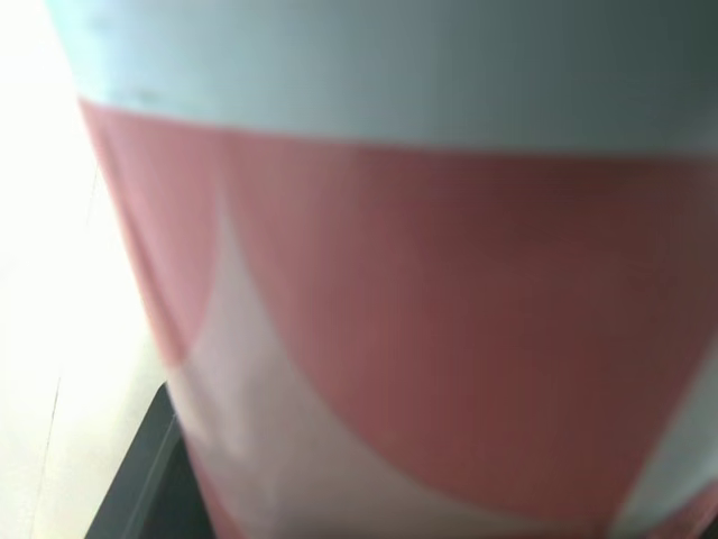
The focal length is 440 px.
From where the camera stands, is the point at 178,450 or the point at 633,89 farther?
the point at 633,89

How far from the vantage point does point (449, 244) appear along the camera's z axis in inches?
3.49

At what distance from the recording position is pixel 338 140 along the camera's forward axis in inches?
3.77

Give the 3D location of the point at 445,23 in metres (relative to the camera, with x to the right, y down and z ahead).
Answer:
(0.018, -0.053, 0.094)

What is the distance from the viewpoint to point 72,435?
16.7 centimetres

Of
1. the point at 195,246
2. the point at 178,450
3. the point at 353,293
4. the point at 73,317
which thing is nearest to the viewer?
the point at 178,450

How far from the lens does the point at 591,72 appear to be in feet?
0.301

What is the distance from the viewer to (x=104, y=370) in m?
0.166

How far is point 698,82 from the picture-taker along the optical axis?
0.090 meters

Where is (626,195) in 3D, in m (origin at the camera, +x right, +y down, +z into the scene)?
(0.056, -0.015, 0.092)

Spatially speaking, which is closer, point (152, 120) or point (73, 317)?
point (152, 120)

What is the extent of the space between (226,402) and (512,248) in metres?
0.068

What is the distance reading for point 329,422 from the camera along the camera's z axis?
0.080 meters

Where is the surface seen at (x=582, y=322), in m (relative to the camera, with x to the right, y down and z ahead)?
(0.045, 0.011, 0.089)

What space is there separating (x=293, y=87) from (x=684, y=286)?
3.75 inches

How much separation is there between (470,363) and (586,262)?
33mm

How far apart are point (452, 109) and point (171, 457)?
0.271 ft

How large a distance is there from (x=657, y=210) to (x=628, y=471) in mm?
53

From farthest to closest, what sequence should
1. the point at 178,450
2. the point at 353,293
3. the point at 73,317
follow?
1. the point at 73,317
2. the point at 353,293
3. the point at 178,450

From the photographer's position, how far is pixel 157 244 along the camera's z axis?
0.123 meters

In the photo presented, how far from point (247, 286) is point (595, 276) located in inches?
2.89

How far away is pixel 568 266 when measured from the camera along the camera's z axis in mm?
89

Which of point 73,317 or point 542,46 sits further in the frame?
point 73,317
